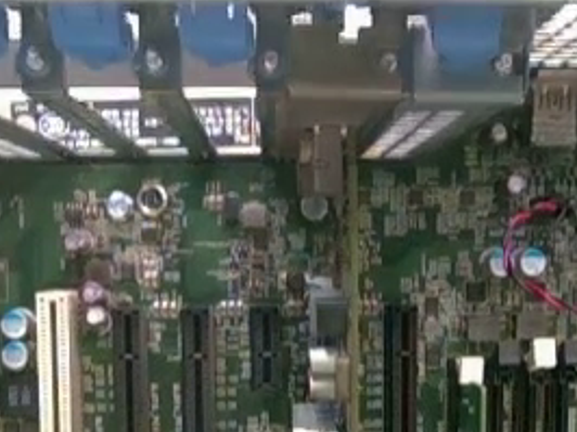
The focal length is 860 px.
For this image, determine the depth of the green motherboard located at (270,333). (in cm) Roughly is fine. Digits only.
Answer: 26
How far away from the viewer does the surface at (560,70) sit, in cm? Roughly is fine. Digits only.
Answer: 23
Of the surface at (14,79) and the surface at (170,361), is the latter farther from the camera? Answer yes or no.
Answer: Yes
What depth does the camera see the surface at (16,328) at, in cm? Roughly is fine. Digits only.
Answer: 25
